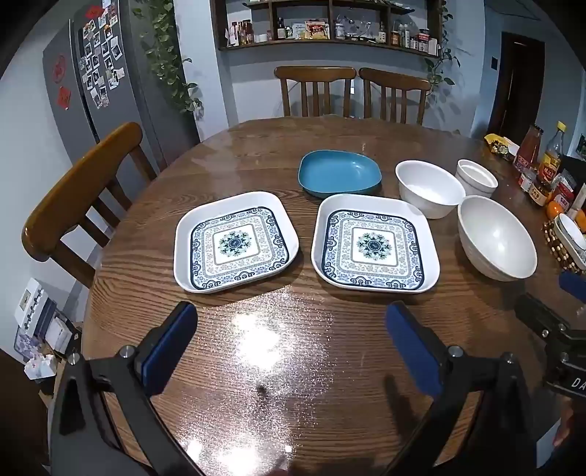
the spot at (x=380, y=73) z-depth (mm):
905
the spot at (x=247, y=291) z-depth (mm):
231
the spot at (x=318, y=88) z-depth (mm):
1063
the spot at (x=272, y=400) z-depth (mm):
155
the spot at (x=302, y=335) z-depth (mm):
196
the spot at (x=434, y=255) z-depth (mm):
223
